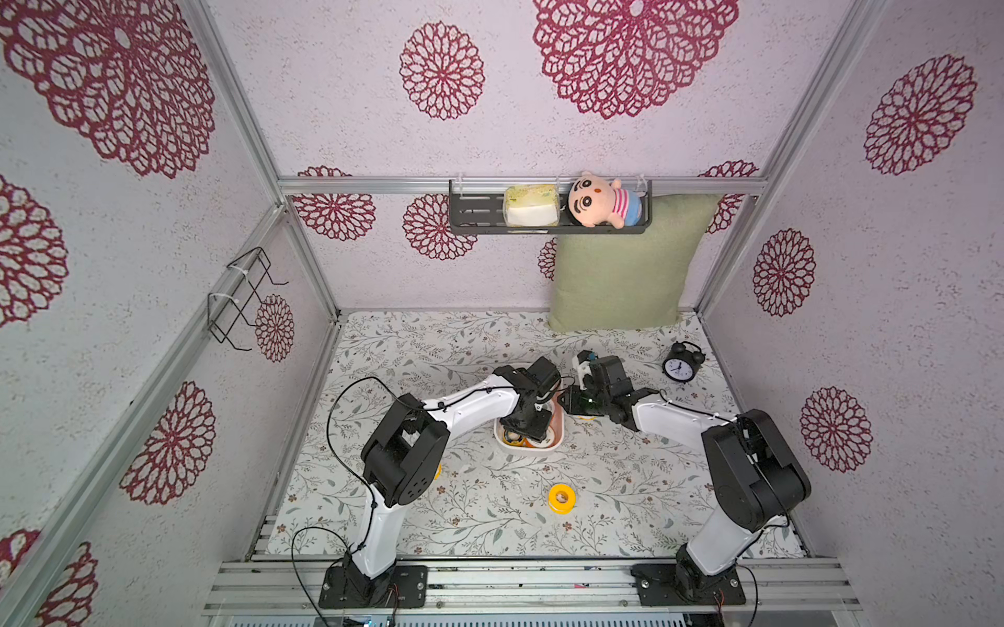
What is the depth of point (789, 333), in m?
0.92
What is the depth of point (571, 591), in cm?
75.8
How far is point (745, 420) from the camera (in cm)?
52.9
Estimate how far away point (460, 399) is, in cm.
58.6
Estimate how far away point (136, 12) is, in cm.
60.0
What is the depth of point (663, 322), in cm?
119.4
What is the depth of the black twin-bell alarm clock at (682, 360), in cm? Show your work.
Real size ≈ 11.5 cm
Opposite edges: (670, 378), (694, 343)
Size in pixels = sqrt((694 - 670)^2 + (378 - 343)^2) = 42 px
Focal length ≈ 390 px
Depth = focal length * real size / size in pixels = 390 * 11.5 / 42 = 106.8 cm
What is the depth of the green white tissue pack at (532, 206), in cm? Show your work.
Real size ≈ 13.1 cm
Opposite edges: (504, 206), (560, 206)
Size in pixels = 560 - 504 = 56 px
Depth = focal length * real size / size in pixels = 390 * 13.1 / 56 = 91.2 cm
